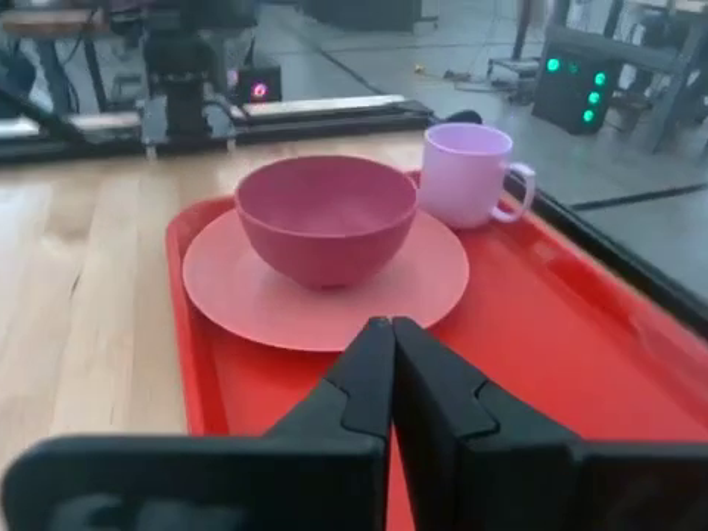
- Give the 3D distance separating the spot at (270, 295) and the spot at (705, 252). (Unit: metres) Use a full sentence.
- The spot at (705, 252) lies at a distance from the spot at (270, 295) of about 2.82 m.
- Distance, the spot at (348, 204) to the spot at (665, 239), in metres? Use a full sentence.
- Taking depth into account, the spot at (348, 204) and the spot at (665, 239) are 2.72 m apart.
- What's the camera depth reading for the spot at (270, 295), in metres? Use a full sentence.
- Seen from the camera, the spot at (270, 295) lies at a depth of 0.41 m.
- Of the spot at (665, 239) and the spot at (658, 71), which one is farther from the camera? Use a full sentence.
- Between the spot at (658, 71) and the spot at (665, 239), the more distant from the lens is the spot at (658, 71).
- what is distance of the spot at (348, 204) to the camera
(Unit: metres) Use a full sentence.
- The spot at (348, 204) lies at roughly 0.45 m from the camera.
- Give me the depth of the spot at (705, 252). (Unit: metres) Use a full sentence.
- The distance from the camera to the spot at (705, 252) is 2.48 m.
